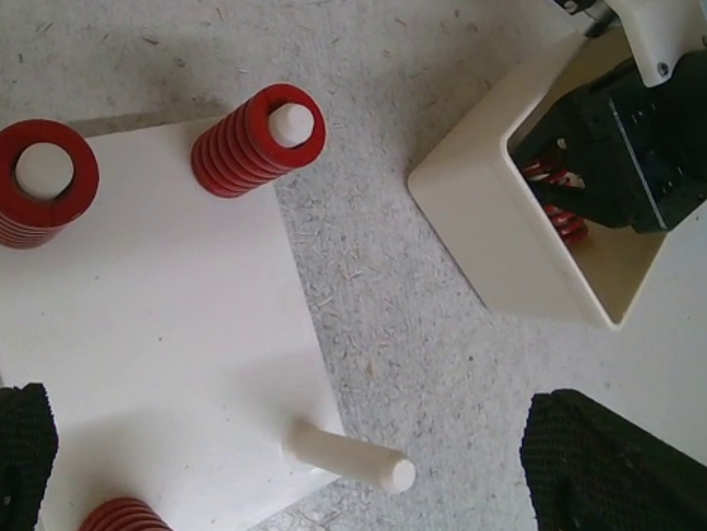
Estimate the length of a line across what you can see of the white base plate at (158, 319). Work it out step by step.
Actual size ≈ 11.7 cm
Edges: (3, 379), (302, 292)
Size in pixels = √((302 - 3)² + (379 - 292)²) = 311 px
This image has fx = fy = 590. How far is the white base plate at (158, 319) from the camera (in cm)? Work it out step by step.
Distance = focal length × actual size / size in pixels = 590 × 11.7 / 311 = 22.2 cm
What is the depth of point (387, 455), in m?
0.193
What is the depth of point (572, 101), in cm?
25.2
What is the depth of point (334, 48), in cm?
30.1
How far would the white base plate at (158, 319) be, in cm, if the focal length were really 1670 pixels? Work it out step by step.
Distance = focal length × actual size / size in pixels = 1670 × 11.7 / 311 = 62.8 cm
